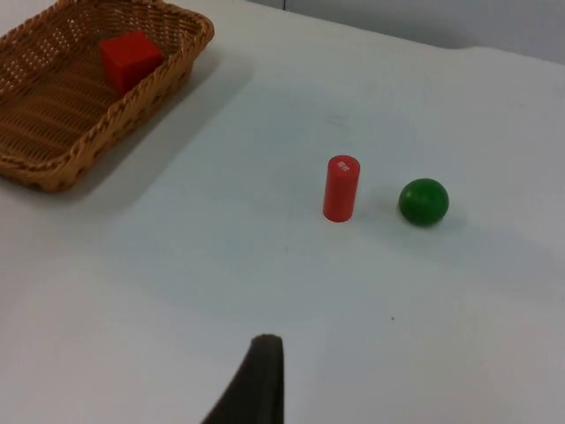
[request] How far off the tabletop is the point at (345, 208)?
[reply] 1.8 cm
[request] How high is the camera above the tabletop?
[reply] 38.4 cm
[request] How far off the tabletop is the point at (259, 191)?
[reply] 0.0 cm
